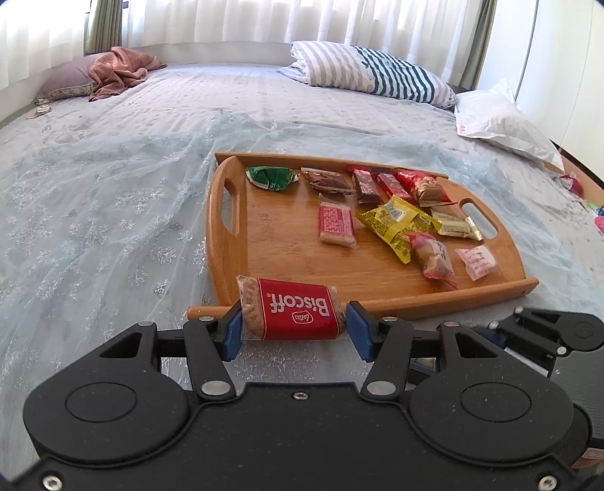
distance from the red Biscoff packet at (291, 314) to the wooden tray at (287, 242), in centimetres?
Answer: about 13.0 centimetres
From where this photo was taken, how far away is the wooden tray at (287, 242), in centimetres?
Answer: about 26.7 centimetres
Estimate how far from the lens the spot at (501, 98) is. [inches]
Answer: about 39.6 inches
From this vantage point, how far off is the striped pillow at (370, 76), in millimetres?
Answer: about 1089 millimetres
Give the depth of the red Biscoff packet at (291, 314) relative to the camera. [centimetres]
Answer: about 14.2 centimetres
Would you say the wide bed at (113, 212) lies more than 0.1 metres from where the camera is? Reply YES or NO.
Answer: YES
